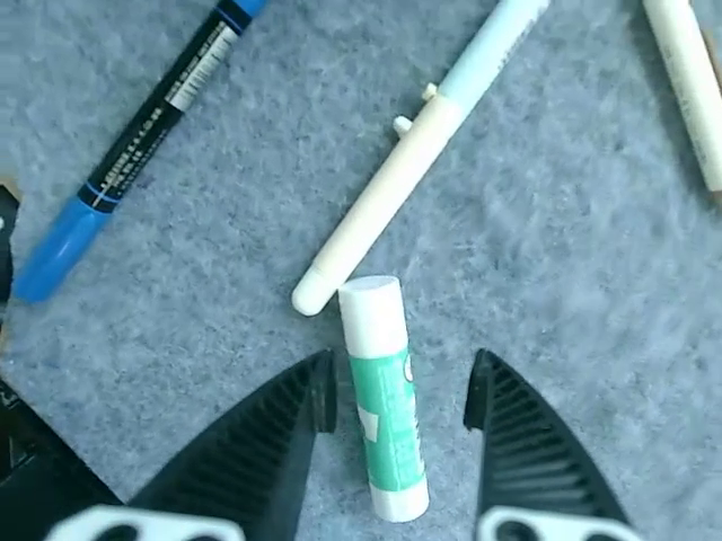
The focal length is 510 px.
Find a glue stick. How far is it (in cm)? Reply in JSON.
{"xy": [384, 407], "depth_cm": 16.0}
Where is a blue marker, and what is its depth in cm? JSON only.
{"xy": [125, 148], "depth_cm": 15.0}
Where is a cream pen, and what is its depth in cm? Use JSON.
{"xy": [417, 148], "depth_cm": 15.2}
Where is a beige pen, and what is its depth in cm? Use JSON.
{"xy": [690, 91], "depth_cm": 15.1}
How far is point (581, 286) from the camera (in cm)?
17.1
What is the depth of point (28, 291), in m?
0.160
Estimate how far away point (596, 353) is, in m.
0.176
